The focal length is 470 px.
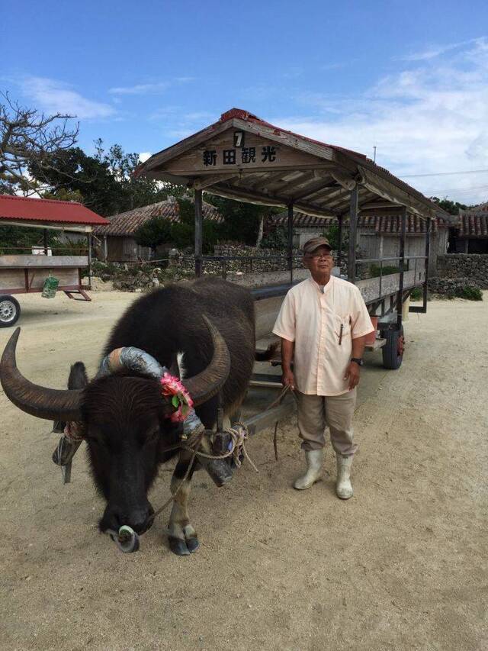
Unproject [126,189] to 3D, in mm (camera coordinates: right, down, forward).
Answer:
(-8655, -10037, 34875)

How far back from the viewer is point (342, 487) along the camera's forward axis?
342 centimetres

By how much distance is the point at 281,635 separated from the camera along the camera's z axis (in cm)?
218

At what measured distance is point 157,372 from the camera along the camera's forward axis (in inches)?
88.7

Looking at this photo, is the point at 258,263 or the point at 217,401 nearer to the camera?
the point at 217,401

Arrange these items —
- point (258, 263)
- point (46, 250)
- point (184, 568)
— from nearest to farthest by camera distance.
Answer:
point (184, 568), point (46, 250), point (258, 263)

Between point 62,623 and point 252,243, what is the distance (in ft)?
65.2

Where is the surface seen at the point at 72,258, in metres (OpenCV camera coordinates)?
(-4.18, -1.63, 11.47)

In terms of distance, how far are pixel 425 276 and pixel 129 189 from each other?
1185 inches

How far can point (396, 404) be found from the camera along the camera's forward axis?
17.7 ft

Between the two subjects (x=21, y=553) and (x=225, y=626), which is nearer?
(x=225, y=626)

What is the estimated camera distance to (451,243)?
2270cm

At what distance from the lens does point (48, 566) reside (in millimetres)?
2662

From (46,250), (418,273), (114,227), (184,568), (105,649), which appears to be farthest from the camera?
(114,227)

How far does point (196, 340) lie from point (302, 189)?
184 inches

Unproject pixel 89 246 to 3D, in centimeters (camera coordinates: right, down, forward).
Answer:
(-418, -215, 1277)

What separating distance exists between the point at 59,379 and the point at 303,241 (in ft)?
47.7

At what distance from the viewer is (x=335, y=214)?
28.6ft

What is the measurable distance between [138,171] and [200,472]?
3.46m

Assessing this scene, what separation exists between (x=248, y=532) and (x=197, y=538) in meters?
0.33

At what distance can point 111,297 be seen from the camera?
15.9 m

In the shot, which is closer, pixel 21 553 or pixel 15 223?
pixel 21 553

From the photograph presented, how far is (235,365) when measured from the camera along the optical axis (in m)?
3.30
